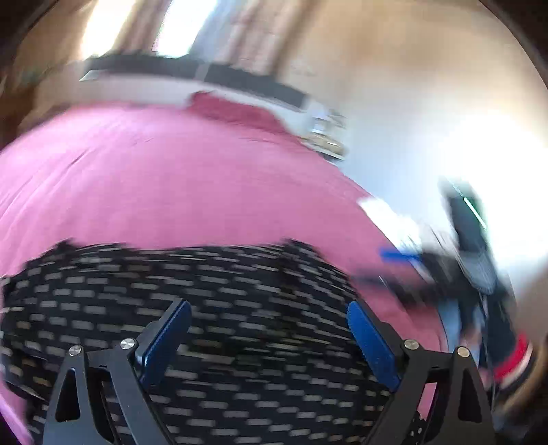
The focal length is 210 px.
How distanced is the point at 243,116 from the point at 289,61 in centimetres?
78.2

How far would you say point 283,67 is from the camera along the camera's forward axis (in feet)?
4.257

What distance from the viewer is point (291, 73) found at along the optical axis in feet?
4.418

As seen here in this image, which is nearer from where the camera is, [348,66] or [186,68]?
[186,68]

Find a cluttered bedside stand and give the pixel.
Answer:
(325, 134)

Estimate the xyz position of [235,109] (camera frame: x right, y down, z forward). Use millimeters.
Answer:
(-224, -810, 1156)

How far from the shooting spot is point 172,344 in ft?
0.261

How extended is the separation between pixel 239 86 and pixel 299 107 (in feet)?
1.747

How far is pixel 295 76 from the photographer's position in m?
1.373

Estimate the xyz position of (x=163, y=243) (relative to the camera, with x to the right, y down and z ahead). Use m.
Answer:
(-0.132, 0.011, 0.233)

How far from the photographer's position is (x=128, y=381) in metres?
0.041

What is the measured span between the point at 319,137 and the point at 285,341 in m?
1.705

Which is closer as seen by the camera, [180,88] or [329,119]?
[180,88]

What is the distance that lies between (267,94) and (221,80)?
0.383 metres

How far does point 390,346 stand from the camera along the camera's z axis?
0.062m

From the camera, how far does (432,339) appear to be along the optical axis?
234 mm

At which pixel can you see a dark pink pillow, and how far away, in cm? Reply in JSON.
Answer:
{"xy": [236, 110], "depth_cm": 115.6}

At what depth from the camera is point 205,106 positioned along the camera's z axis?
3.586 ft

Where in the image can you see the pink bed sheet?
(171,178)

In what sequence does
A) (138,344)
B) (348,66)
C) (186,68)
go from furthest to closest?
(348,66), (186,68), (138,344)
